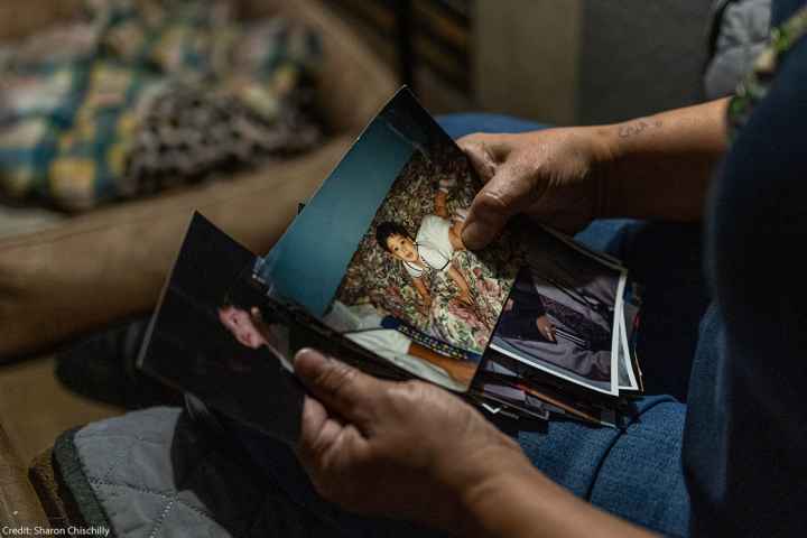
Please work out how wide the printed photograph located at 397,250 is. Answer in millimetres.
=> About 109 millimetres, judging by the image.
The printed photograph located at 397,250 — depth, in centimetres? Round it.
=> I'd estimate 53 centimetres.
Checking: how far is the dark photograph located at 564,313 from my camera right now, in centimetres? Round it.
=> The depth is 56 centimetres.
